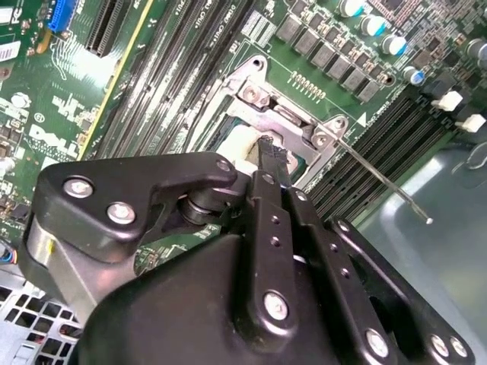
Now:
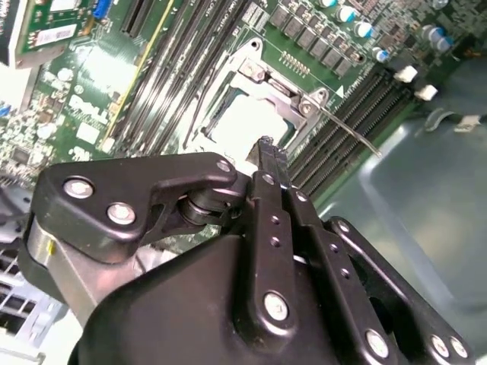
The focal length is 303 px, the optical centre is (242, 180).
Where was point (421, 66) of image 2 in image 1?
[463, 89]
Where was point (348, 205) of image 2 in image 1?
hidden
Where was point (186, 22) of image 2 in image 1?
[169, 36]
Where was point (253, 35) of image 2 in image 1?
[256, 51]
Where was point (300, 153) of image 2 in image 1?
[311, 189]
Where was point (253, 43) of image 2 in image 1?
[256, 62]
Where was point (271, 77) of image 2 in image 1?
[277, 104]
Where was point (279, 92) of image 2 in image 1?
[288, 121]
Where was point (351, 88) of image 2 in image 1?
[376, 115]
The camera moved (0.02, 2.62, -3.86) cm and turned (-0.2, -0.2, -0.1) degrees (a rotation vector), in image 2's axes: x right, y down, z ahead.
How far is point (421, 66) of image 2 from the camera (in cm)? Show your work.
Same point in image 1: (463, 89)
Lens distortion: small
Corrected for the turn = (463, 89) rotated by (0.2, 0.2, 0.1) degrees = (465, 88)
Parallax in x = 465 − 421 = 44 px
Pixels from centre = 465 − 242 = 223 px
Depth = (focal length × move right − pixels from centre × move ahead) / parallax = (303 × 0.02 − 223 × (-3.86)) / 44 = (6.06 − (-860.78)) / 44 = 866.84 / 44 = 19.7 cm
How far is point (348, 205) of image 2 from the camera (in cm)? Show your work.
Same point in image 1: hidden, so can't triangulate
Estimated depth ≈ 22.9 cm
